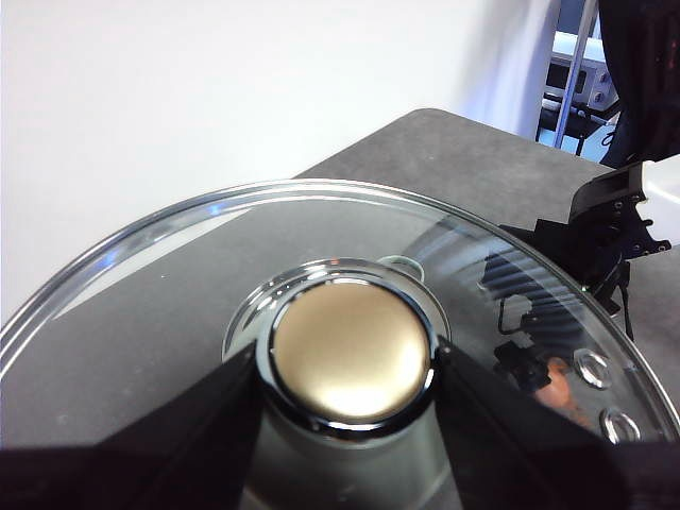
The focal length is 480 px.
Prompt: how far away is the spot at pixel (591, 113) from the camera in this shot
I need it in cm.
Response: About 179.9 centimetres.

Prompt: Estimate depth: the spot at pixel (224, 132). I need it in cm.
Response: About 82.5 centimetres.

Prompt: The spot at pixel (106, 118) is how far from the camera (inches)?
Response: About 26.4 inches.

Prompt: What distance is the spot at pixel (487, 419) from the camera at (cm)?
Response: About 8.9 centimetres.

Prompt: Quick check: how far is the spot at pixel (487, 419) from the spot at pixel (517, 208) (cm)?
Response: About 81.6 centimetres.

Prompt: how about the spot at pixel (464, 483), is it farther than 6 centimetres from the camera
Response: Yes.

